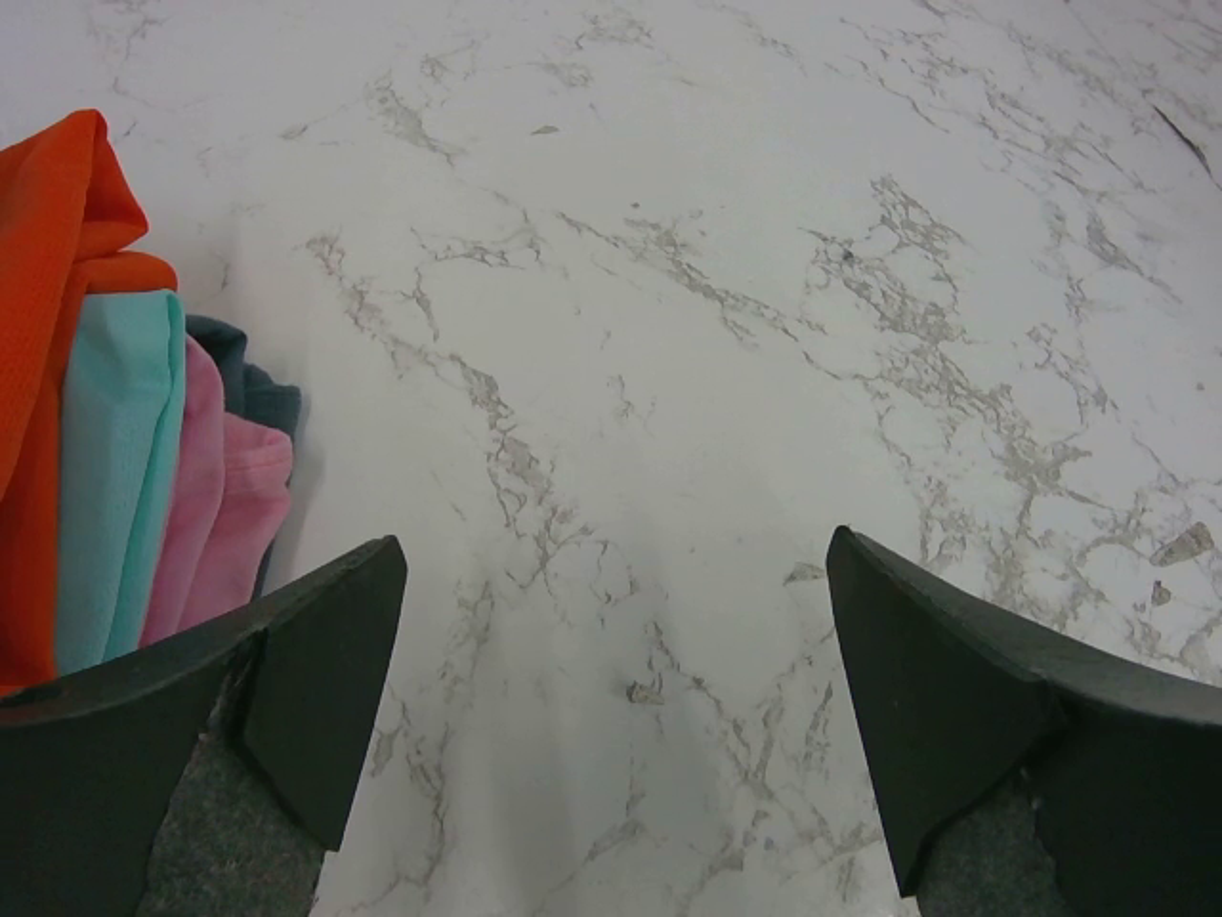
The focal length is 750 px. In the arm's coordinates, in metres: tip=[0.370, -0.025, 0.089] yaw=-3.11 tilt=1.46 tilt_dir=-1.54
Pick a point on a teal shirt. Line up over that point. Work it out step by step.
Teal shirt: pixel (125, 383)
Going straight down, the gripper lands at: (614, 673)
Gap right in the picture ≈ -0.117 m
Gap up in the picture ≈ 0.047 m
Picture right, in the arm's axes = (cos(yaw), sin(yaw)) = (cos(-3.11), sin(-3.11)) = (-1.000, -0.032)
Picture up, in the arm's axes = (-sin(yaw), cos(yaw)) = (0.032, -1.000)
Move = gap right * picture right + gap up * picture up = -0.117 * (-1.000, -0.032) + 0.047 * (0.032, -1.000) = (0.119, -0.043) m
Goal = tip + move = (0.370, -0.025) + (0.119, -0.043) = (0.489, -0.068) m
Length of the move = sqrt(0.119^2 + (-0.043)^2) = 0.127 m
Lined up already (within 0.02 m)? 0.127 >= 0.02, so no
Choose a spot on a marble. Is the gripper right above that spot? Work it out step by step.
Marble: pixel (642, 295)
Going straight down, the gripper lands at: (614, 673)
Gap right in the picture ≈ 0.011 m
Gap up in the picture ≈ 0.143 m
Picture right, in the arm's axes = (cos(yaw), sin(yaw)) = (cos(-3.11), sin(-3.11)) = (-1.000, -0.032)
Picture up, in the arm's axes = (-sin(yaw), cos(yaw)) = (0.032, -1.000)
Move = gap right * picture right + gap up * picture up = 0.011 * (-1.000, -0.032) + 0.143 * (0.032, -1.000) = (-0.006, -0.143) m
Goal = tip + move = (0.370, -0.025) + (-0.006, -0.143) = (0.364, -0.168) m
Length of the move = sqrt((-0.006)^2 + (-0.143)^2) = 0.143 m
Lined up (within 0.02 m)? 0.143 >= 0.02, so no
